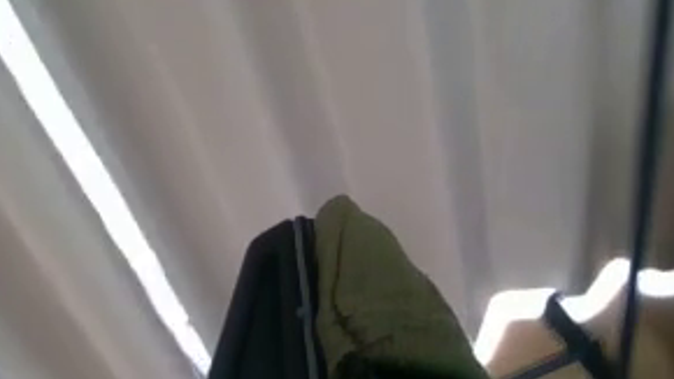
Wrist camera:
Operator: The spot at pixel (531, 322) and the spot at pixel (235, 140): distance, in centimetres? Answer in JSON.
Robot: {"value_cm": 67}
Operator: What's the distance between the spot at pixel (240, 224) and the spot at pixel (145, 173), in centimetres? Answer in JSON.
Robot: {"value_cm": 17}
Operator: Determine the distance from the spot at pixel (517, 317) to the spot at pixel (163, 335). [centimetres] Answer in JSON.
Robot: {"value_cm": 61}
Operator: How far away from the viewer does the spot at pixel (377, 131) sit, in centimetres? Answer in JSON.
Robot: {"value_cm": 94}
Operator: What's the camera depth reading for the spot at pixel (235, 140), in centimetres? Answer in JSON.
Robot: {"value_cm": 86}
